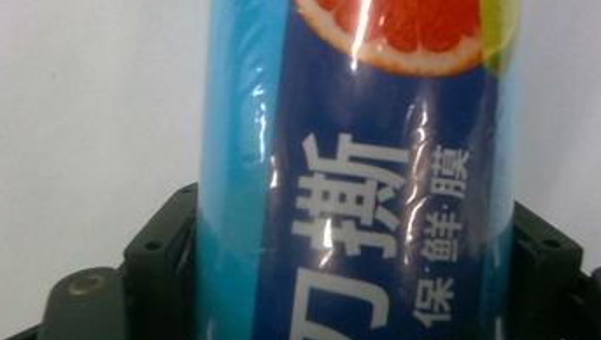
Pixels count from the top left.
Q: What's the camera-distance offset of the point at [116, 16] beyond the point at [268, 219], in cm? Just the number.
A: 5.9
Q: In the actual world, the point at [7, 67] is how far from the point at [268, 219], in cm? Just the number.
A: 10.1
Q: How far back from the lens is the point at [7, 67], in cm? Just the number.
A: 10.3
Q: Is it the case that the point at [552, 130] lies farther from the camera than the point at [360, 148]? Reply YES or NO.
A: YES.
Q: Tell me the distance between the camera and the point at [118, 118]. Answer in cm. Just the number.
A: 10.5
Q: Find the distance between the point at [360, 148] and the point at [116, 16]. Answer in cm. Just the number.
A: 9.2
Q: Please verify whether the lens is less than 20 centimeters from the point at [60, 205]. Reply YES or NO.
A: YES.
